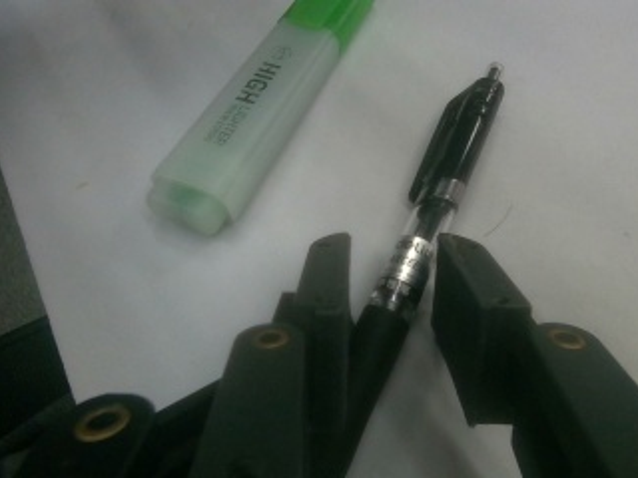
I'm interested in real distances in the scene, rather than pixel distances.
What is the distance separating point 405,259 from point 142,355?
68 millimetres

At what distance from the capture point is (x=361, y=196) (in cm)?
12.8

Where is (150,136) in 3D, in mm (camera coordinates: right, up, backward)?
(-54, 33, -144)

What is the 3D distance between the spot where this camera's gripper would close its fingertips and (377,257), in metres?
0.007

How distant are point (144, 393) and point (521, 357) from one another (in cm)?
8.4

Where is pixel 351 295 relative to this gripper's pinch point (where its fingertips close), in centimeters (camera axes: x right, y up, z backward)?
(-0.9, -0.8, -0.1)

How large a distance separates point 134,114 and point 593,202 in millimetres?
148

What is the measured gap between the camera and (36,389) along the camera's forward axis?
258 mm

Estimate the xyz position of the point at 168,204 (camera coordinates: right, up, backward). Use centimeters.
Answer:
(-3.9, 0.9, -11.8)

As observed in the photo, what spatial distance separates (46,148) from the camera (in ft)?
0.475

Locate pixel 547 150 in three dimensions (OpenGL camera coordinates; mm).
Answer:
(72, 28, -132)

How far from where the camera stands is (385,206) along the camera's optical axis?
0.125m

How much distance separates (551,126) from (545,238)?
0.044 meters

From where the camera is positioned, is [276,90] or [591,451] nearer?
[591,451]

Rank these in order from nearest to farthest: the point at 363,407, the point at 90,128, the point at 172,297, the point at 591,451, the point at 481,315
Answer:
the point at 591,451 → the point at 481,315 → the point at 363,407 → the point at 172,297 → the point at 90,128

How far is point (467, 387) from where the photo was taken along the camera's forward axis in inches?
2.87

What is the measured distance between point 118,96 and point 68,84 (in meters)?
0.020

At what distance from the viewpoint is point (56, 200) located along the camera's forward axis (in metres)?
0.134

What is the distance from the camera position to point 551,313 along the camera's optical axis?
10.6cm

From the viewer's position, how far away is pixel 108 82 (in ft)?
0.518

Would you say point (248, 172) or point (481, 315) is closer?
point (481, 315)

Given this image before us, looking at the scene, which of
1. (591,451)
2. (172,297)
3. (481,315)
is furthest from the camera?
(172,297)

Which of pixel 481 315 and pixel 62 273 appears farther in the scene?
pixel 62 273

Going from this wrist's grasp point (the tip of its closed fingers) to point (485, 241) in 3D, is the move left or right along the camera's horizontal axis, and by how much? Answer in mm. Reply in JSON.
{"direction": "right", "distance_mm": 28}

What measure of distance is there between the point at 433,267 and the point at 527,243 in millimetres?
30

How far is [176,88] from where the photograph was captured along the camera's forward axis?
15.5 cm

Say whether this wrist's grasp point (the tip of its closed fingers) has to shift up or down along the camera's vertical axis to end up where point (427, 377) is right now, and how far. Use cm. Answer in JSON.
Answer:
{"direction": "down", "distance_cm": 2.6}
